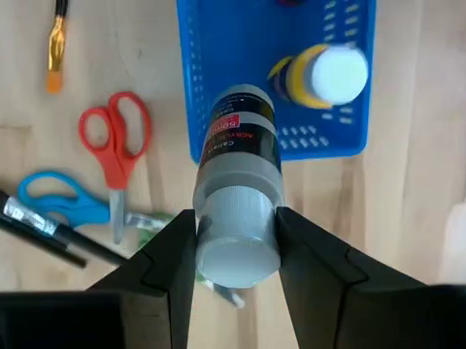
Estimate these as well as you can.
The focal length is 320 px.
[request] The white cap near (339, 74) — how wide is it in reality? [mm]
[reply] I'd put it at 27mm.
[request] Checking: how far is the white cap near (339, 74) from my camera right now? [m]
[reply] 0.150m or so.
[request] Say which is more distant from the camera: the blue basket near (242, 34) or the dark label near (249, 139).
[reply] Looks like the blue basket.
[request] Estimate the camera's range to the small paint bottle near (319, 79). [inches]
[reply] Close to 6.0in.
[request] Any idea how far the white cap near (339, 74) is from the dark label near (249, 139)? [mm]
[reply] Just about 62mm.
